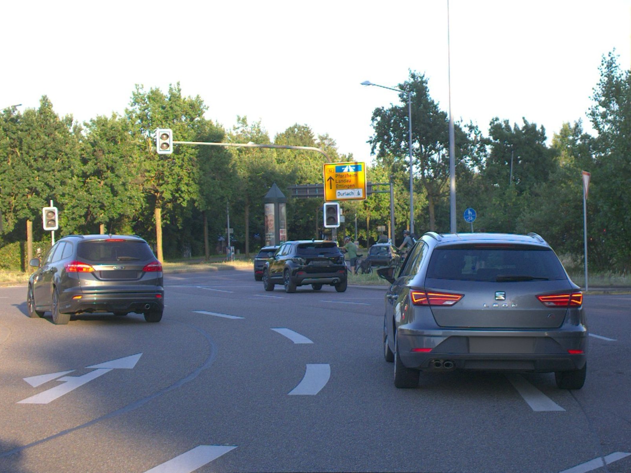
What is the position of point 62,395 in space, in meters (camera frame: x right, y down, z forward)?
(-2.22, 1.38, 11.87)

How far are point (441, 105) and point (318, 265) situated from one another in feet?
132

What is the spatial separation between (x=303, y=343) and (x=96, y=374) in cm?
450

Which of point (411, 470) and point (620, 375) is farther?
point (620, 375)

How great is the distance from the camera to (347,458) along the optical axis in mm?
8696

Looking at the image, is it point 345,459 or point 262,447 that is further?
point 262,447

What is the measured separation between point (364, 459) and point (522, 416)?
239 cm

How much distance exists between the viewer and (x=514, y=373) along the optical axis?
36.2 ft

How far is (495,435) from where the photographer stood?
961 centimetres

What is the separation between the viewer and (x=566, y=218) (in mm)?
50049

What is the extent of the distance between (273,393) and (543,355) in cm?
255

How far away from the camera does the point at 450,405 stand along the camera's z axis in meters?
11.3

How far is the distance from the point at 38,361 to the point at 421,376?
5.39 m

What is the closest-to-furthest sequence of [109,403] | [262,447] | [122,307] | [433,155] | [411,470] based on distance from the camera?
[411,470]
[262,447]
[109,403]
[122,307]
[433,155]

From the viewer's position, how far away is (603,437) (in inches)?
371

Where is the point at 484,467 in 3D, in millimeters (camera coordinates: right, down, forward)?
(1041, 1416, 8341)

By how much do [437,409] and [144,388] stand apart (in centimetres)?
299

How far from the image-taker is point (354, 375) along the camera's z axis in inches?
540

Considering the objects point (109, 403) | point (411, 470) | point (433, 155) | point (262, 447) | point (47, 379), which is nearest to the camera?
point (411, 470)

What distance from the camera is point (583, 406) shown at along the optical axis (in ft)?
36.6

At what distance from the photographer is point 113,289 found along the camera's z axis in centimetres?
2118

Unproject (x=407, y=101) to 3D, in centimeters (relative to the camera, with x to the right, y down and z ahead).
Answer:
(519, -757, 7587)

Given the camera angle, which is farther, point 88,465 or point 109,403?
point 109,403
